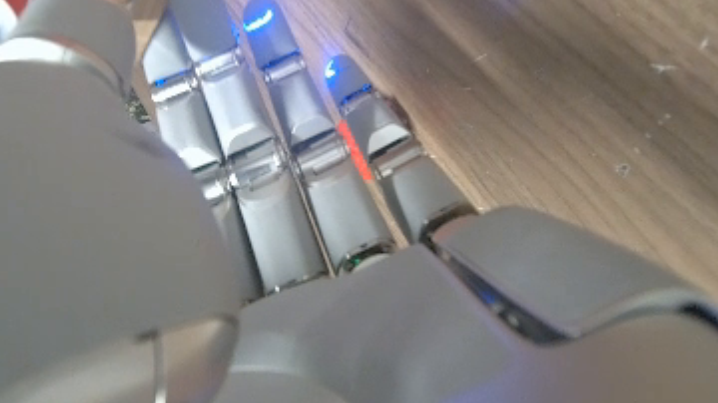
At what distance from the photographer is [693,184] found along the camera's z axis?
175mm

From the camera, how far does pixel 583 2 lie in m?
0.173

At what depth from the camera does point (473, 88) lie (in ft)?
0.717

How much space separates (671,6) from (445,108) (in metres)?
0.096

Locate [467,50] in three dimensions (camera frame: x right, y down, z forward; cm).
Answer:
(4.8, -6.4, 21.3)

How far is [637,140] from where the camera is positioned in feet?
0.593

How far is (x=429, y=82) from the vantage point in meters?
0.236

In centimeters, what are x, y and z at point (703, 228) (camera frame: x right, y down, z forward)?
(11.7, 0.8, 18.0)

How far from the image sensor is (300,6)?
0.283 meters

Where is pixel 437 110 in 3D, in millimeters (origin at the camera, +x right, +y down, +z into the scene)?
(38, -44, 239)

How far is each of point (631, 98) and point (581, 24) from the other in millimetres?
30

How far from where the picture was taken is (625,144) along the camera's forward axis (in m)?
0.185

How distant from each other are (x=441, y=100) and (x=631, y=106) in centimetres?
8.1

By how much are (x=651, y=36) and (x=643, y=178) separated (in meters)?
0.048

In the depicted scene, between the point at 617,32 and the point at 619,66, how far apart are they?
11 millimetres

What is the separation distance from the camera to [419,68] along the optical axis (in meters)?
0.236

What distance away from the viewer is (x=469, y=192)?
0.814 ft

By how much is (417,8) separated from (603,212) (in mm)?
116
